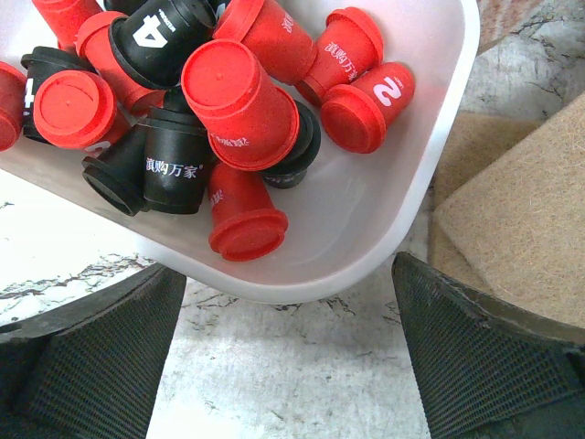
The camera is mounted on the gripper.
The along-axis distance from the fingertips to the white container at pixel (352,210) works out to 39 mm.
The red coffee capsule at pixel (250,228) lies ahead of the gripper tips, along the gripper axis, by 12 mm.
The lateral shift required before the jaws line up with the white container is 35 mm right.
